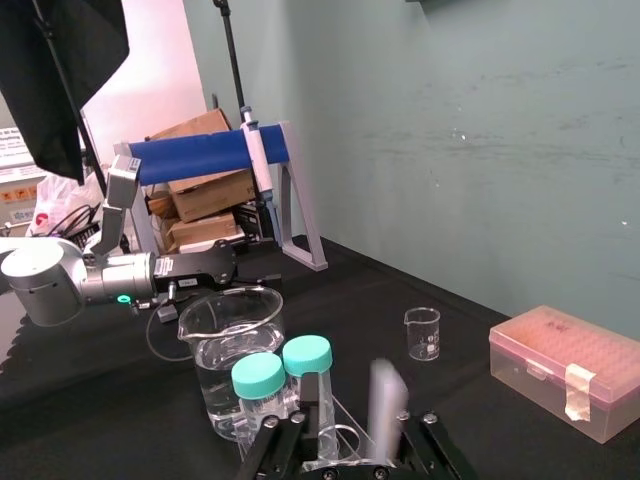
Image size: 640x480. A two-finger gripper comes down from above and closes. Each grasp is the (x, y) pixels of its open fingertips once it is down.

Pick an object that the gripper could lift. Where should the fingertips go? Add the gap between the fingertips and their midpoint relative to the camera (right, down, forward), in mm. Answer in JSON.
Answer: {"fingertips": [[396, 338], [450, 338]], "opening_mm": 60, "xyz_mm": [114, 106, 453]}

